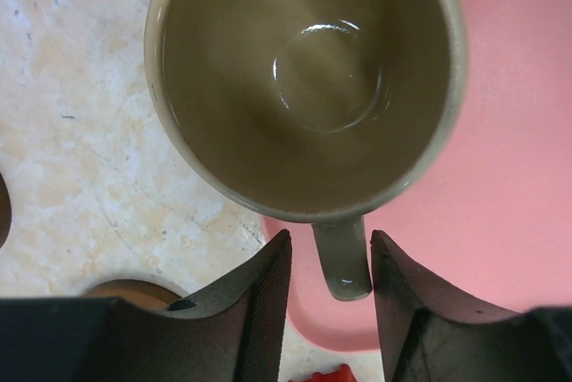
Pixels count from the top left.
The beige cup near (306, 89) lies to the gripper's left.
The image puts the beige cup at a depth of 6.3 inches.
